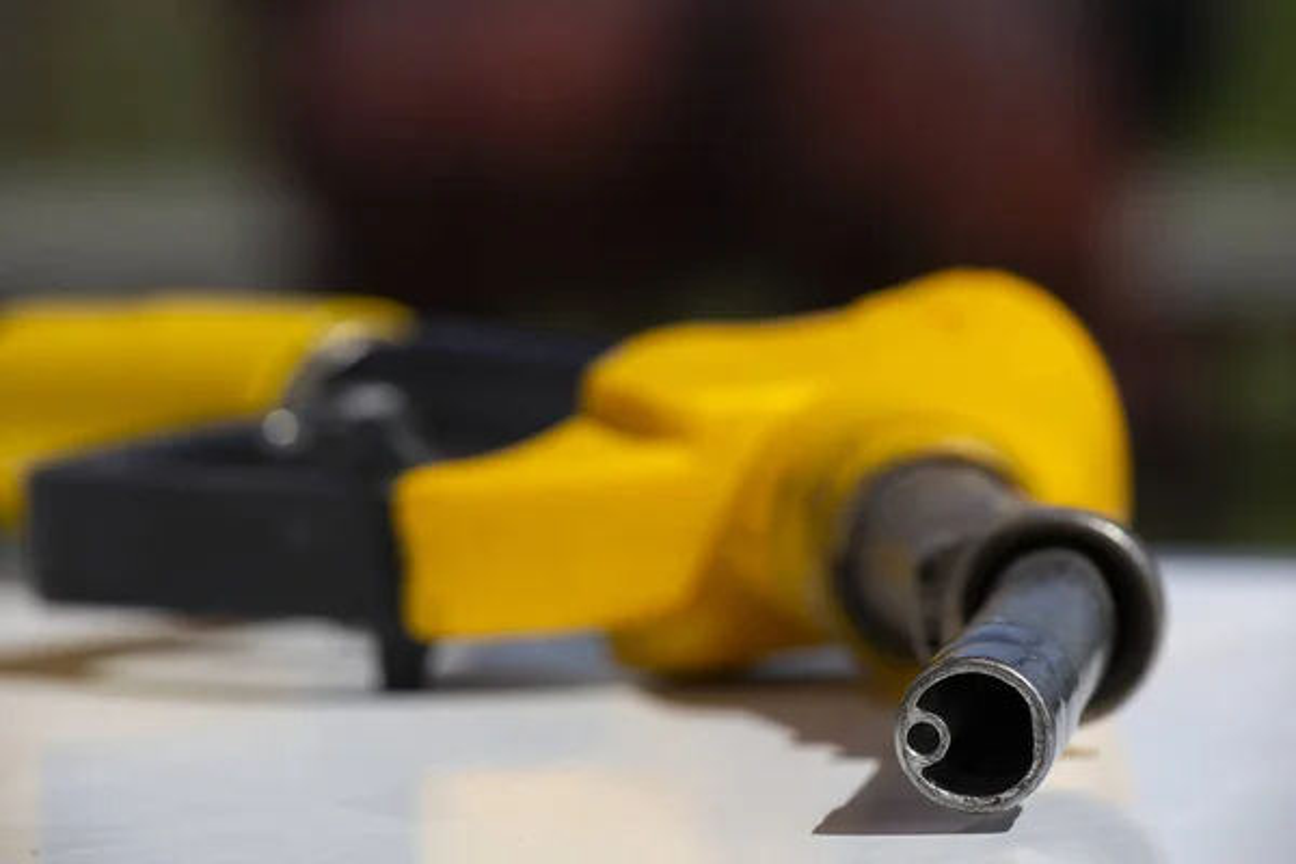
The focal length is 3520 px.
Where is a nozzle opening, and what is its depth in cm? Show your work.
Position in the image: (979, 735)
Opposite edges: (964, 672), (992, 795)
Apparent span = √((992 − 964)² + (795 − 672)²) = 126 px
Actual span ≈ 1.7 cm
Depth = focal length × actual span / apparent span = 3520 × 1.7 / 126 = 47.5 cm
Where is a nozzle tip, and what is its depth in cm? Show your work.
Position in the image: (975, 735)
Opposite edges: (910, 692), (1042, 780)
Apparent span = √((1042 − 910)² + (780 − 692)²) = 159 px
Actual span ≈ 2.1 cm
Depth = focal length × actual span / apparent span = 3520 × 2.1 / 159 = 46.5 cm
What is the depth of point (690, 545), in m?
0.59
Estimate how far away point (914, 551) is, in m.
0.54
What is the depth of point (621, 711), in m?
0.58
